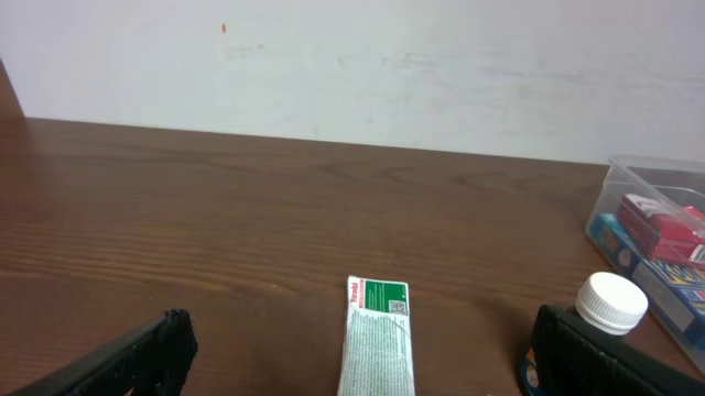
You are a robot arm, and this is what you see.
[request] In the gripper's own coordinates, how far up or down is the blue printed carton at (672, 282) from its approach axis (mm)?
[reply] 131 millimetres down
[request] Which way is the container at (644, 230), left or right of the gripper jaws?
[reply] Right
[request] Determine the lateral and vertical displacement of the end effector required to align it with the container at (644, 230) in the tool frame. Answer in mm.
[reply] 285 millimetres right, then 109 millimetres down
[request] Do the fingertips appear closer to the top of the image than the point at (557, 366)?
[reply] Yes
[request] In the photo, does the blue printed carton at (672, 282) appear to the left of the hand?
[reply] No
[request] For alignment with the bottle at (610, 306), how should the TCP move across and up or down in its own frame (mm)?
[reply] 139 millimetres right, then 66 millimetres down
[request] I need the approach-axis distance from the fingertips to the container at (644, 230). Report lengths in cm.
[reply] 23.0 centimetres
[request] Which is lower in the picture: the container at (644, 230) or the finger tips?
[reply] The finger tips
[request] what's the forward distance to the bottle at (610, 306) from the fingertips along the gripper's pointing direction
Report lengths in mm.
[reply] 77 millimetres
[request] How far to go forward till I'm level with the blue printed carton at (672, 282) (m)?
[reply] 0.178 metres
